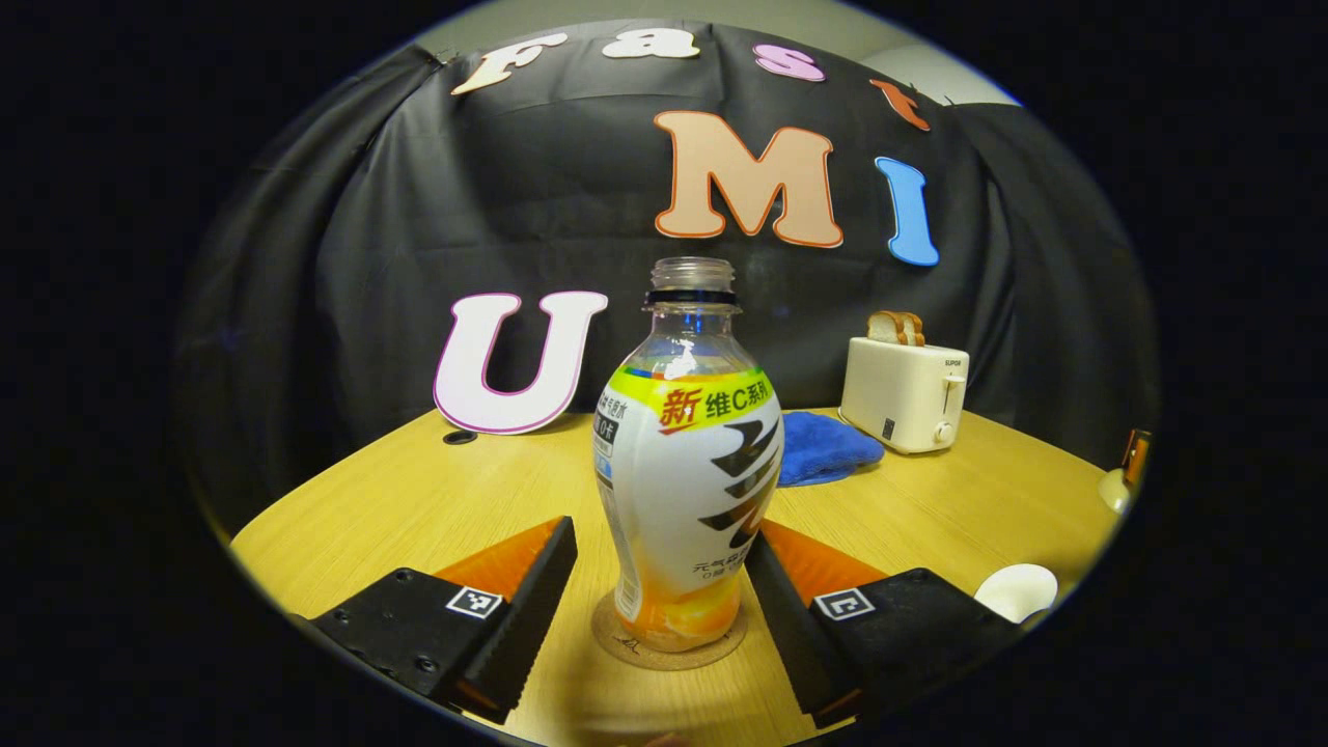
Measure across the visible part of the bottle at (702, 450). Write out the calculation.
True size ≈ 5.6 cm
Edges: (594, 465), (782, 440)
Size in the image = √((782 − 594)² + (465 − 440)²) = 190 px
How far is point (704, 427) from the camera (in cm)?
8.3
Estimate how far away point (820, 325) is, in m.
0.568
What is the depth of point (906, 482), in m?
0.281
